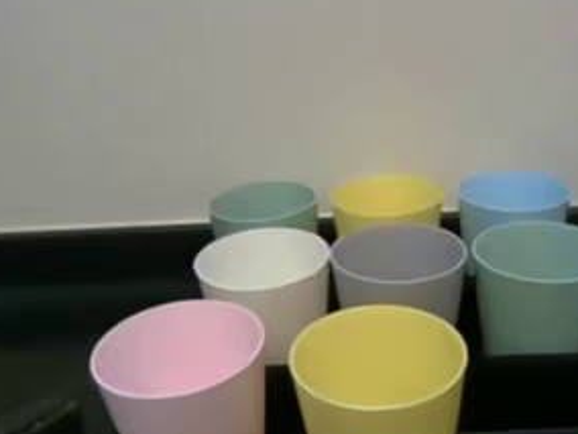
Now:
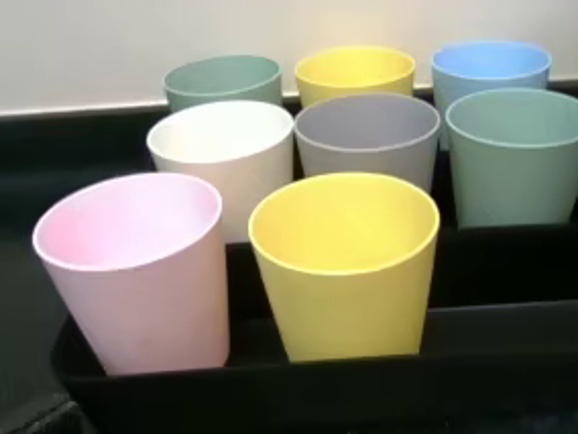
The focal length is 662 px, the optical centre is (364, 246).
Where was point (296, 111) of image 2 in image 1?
[331, 239]
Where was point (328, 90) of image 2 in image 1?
[361, 219]
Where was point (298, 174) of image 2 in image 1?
[333, 301]
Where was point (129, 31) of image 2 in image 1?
[179, 158]
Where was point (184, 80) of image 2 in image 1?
[227, 206]
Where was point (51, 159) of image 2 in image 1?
[99, 272]
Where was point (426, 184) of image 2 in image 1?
[453, 316]
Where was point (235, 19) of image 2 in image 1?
[276, 149]
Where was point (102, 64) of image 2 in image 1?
[152, 186]
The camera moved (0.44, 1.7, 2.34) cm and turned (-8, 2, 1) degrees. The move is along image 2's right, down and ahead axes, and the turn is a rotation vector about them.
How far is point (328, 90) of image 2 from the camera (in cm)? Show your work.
In image 1: (361, 219)
Lens distortion: small
Without the rotation = (361, 219) rotated by (8, -2, -1) degrees = (336, 125)
Disparity in y = 125 - 90 = 35 px
Pixels from centre = 125 - 246 = -121 px
Depth = (focal length * move down - pixels from centre * move ahead) / disparity = (662 * 1.7 - (-121) * 2.34) / 35 = (1125.4 - (-283.14)) / 35 = 1408.54 / 35 = 40.2 cm
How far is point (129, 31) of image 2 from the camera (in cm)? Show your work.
In image 1: (179, 158)
Lens distortion: small
Without the rotation = (179, 158) rotated by (8, -2, -1) degrees = (146, 64)
Disparity in y = 64 - 31 = 33 px
Pixels from centre = 64 - 246 = -182 px
Depth = (focal length * move down - pixels from centre * move ahead) / disparity = (662 * 1.7 - (-182) * 2.34) / 33 = (1125.4 - (-425.88)) / 33 = 1551.28 / 33 = 47.0 cm
